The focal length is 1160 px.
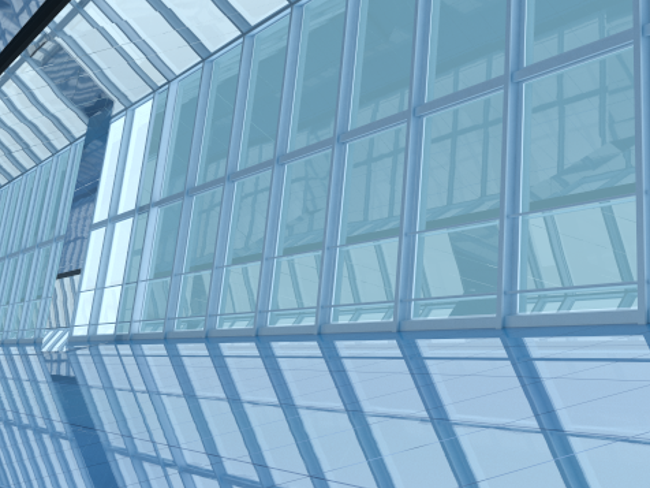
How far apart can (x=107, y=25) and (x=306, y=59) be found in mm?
26584

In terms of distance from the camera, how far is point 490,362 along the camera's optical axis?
28.6 feet

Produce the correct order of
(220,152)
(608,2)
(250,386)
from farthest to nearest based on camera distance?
(608,2), (220,152), (250,386)

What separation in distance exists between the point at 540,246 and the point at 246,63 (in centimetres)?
2445

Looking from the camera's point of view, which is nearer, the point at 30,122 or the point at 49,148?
the point at 30,122

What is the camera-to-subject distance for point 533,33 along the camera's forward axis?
1734 inches

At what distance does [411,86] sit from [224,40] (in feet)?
20.6

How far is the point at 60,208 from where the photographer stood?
29.8m

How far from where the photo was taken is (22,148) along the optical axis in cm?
2631

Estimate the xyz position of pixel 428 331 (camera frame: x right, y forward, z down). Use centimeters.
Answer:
(102, 1237, 80)

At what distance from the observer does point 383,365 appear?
9.82 meters

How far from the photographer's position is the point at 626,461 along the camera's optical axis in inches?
188

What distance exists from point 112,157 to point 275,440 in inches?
647

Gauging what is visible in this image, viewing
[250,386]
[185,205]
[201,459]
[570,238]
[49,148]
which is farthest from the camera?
[570,238]

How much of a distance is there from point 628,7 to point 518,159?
37747mm

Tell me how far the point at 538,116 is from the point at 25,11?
3353 cm

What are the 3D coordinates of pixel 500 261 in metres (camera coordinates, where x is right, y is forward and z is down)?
(1.63, 11.35, 0.13)

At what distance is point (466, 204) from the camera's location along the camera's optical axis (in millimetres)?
40080

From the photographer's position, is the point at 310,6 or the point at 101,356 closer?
the point at 101,356

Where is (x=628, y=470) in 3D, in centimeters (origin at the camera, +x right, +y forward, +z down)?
(108, 460, 76)

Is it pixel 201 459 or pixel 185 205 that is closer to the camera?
pixel 201 459

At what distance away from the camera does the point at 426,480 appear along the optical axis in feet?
16.7

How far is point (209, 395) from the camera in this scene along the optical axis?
9876 mm
